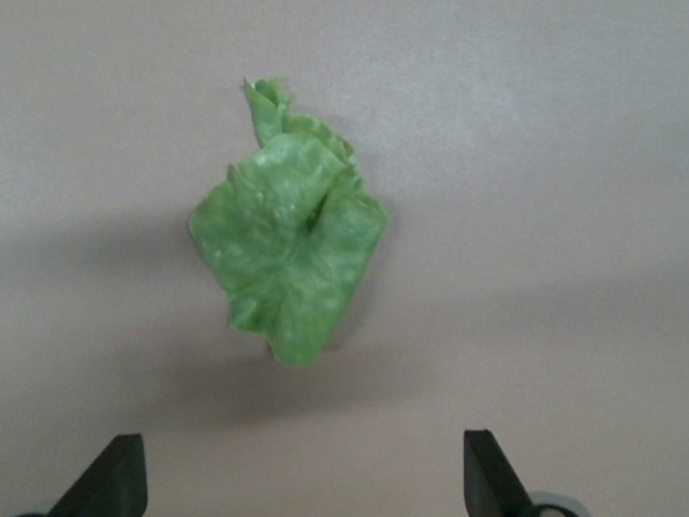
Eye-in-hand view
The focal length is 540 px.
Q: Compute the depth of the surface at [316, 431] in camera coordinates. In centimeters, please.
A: The camera is 30.5 centimeters from the surface at [316, 431].
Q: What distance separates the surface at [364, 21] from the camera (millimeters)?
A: The camera is 265 millimeters from the surface at [364, 21].
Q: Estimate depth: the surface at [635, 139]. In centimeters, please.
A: The depth is 28.0 centimeters.
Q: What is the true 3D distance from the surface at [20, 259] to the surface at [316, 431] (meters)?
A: Around 0.184 meters.
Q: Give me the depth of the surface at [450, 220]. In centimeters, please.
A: Estimated at 28.5 centimeters.
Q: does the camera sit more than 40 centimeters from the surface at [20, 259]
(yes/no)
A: no
